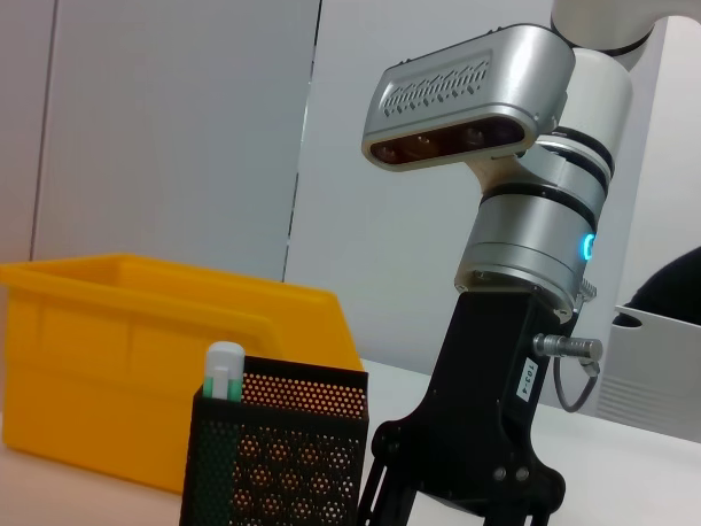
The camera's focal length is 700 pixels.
how far away is point (360, 327) from the camera in this shot
=> 88.6 centimetres
Say whether point (222, 219) is located less than 48 centimetres from the camera that shot this.
=> No
What's the distance between point (360, 327) and point (267, 40)?
=> 36.2 centimetres
Answer this for the image: point (699, 224) closer to the camera than point (626, 471)?
=> No
I'm trying to figure out if point (512, 5) or point (61, 434) is closer to the camera. Which?
=> Point (61, 434)
Say whether point (267, 40) is located less than 40 centimetres from the camera that shot this.
=> No
